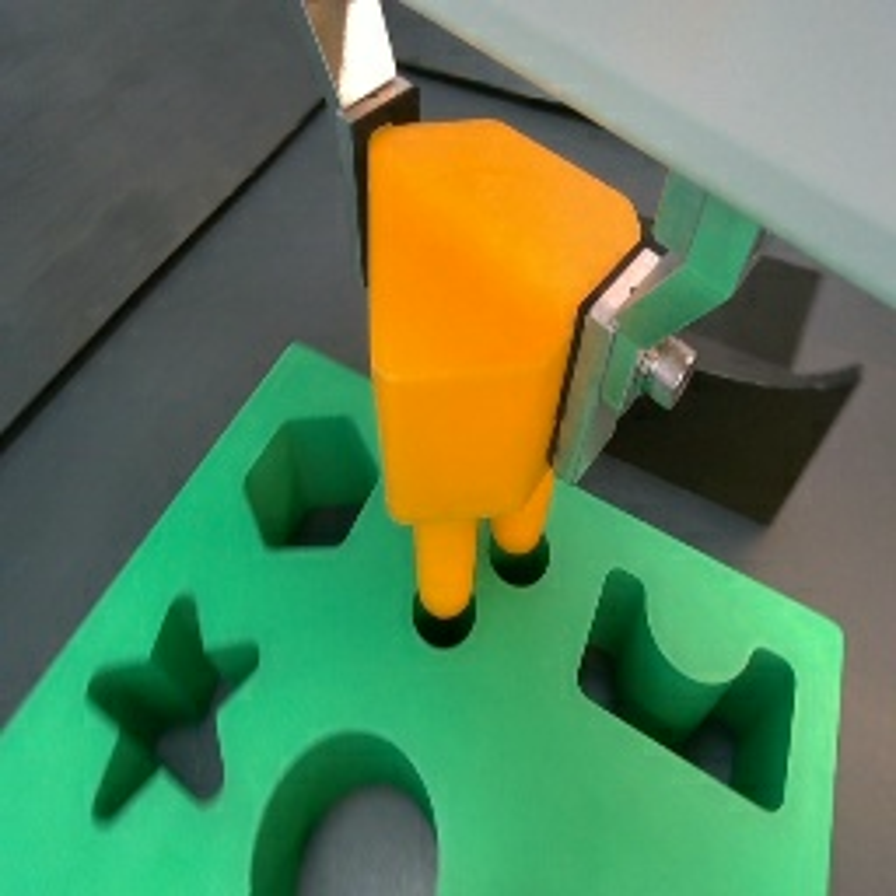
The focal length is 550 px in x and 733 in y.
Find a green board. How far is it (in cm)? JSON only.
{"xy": [561, 743], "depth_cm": 16.6}
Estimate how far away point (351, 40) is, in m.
0.130
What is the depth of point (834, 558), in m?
0.248
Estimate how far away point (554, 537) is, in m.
0.200
